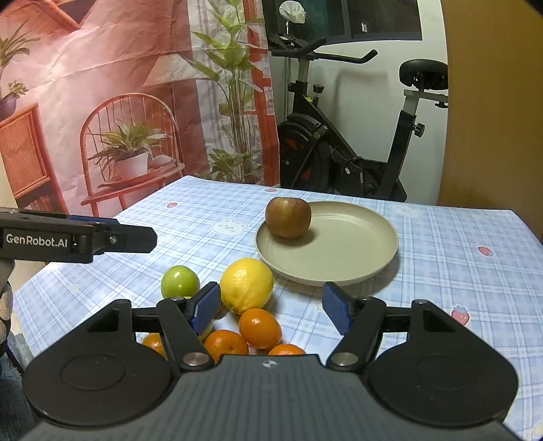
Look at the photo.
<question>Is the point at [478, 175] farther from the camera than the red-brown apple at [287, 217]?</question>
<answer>Yes</answer>
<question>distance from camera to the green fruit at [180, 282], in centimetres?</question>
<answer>26</answer>
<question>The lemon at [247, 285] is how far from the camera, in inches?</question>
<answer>9</answer>
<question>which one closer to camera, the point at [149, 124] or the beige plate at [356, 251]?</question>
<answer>beige plate at [356, 251]</answer>
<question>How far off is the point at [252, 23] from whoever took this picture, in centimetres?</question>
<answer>87</answer>
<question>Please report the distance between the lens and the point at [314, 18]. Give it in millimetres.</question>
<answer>1195</answer>
